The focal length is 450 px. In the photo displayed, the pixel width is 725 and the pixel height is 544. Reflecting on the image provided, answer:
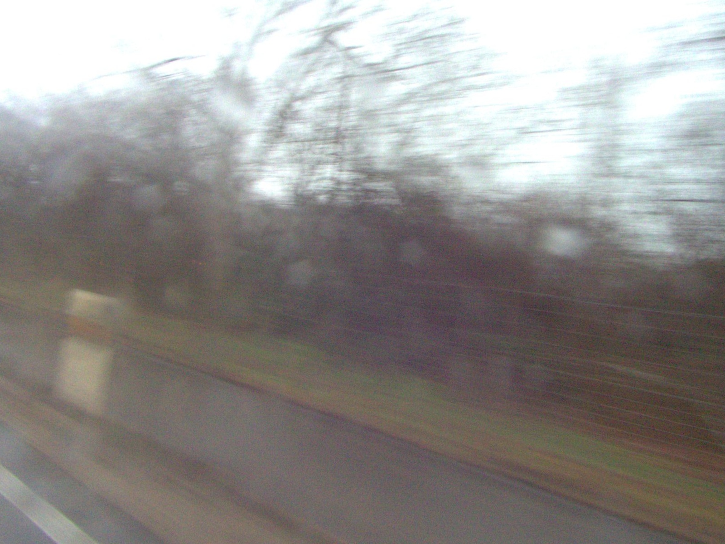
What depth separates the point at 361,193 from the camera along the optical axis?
9093 mm

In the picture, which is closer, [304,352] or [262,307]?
[304,352]

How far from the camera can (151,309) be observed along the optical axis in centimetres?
1194

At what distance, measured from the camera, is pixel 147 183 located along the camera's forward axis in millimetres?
13106

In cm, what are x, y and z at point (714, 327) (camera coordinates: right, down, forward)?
(534, 81, 651)

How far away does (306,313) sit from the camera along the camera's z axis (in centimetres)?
1023

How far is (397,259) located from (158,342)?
502 cm

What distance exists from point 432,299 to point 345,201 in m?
2.83

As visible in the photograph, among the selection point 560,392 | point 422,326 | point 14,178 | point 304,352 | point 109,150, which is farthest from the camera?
point 14,178

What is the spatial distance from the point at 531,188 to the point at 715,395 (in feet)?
12.1

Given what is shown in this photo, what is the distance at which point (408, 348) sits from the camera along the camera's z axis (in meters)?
8.79

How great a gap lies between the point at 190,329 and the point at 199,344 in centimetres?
143

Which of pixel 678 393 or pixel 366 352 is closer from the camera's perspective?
pixel 678 393

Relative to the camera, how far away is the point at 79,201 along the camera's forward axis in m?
13.8

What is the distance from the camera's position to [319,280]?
28.6 feet

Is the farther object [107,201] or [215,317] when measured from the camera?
[107,201]

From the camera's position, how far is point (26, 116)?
14598mm

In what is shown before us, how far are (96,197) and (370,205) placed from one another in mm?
7934

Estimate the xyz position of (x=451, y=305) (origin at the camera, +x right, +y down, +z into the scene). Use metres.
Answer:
(1.57, 0.57, 7.76)

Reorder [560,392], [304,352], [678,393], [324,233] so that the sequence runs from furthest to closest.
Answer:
[324,233] → [304,352] → [560,392] → [678,393]

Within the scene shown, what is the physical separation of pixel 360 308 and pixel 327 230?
1845 mm

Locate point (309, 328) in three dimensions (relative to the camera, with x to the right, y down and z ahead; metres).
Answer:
(-1.20, 1.25, 10.27)

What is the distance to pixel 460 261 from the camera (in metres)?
10.4
